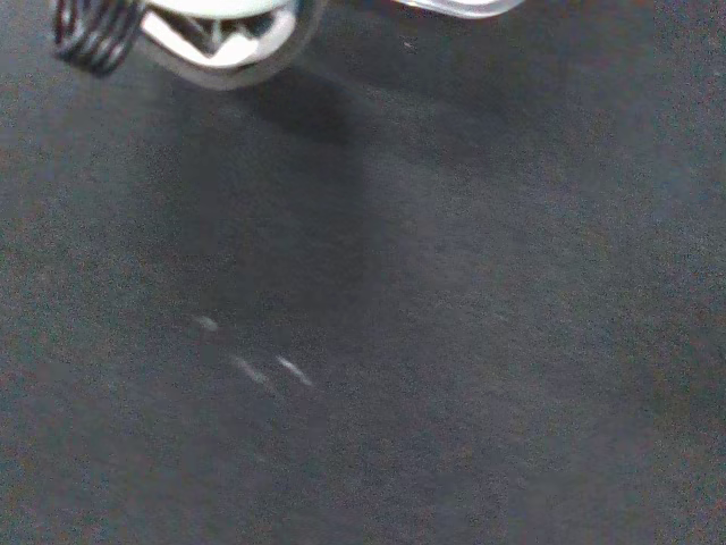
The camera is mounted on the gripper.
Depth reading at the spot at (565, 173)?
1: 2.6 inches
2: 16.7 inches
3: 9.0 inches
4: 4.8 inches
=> 4
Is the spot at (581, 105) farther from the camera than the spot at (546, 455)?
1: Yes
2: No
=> 1
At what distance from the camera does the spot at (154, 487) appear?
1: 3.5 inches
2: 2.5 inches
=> 1
